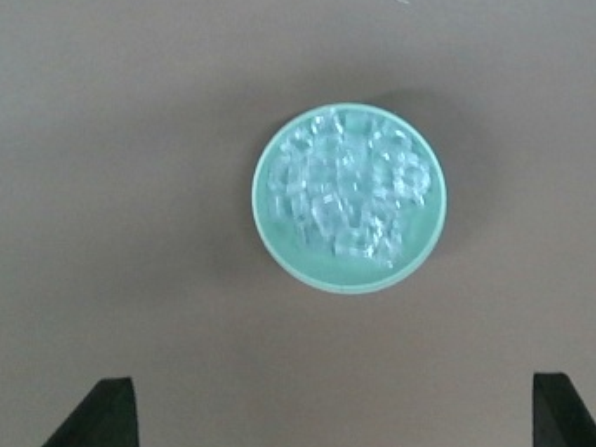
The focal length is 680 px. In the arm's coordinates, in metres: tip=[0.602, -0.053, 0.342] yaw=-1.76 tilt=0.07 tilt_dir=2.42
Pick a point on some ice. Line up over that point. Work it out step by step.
Ice: pixel (350, 183)
Where the gripper would land: (374, 148)
Gap right in the image: about -0.018 m
Gap up in the image: about -0.025 m
Image right, in the arm's axes = (cos(yaw), sin(yaw)) = (cos(-1.76), sin(-1.76)) = (-0.188, -0.982)
Image up, in the arm's axes = (-sin(yaw), cos(yaw)) = (0.982, -0.188)
Move = gap right * image right + gap up * image up = -0.018 * (-0.188, -0.982) + (-0.025) * (0.982, -0.188) = (-0.021, 0.022) m
Target = tip + move = (0.602, -0.053) + (-0.021, 0.022) = (0.581, -0.031) m
Distance to move = sqrt((-0.021)^2 + 0.022^2) = 0.030 m
Lined up before moving (within 0.02 m)? 0.030 >= 0.02, so no
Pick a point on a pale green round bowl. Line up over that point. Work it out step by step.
Pale green round bowl: pixel (270, 218)
Where the gripper would land: (374, 148)
Gap right in the image: about -0.074 m
Gap up in the image: about -0.048 m
Image right, in the arm's axes = (cos(yaw), sin(yaw)) = (cos(-1.76), sin(-1.76)) = (-0.188, -0.982)
Image up, in the arm's axes = (-sin(yaw), cos(yaw)) = (0.982, -0.188)
Move = gap right * image right + gap up * image up = -0.074 * (-0.188, -0.982) + (-0.048) * (0.982, -0.188) = (-0.033, 0.082) m
Target = tip + move = (0.602, -0.053) + (-0.033, 0.082) = (0.569, 0.029) m
Distance to move = sqrt((-0.033)^2 + 0.082^2) = 0.088 m
Lined up before moving (within 0.02 m)? 0.088 >= 0.02, so no
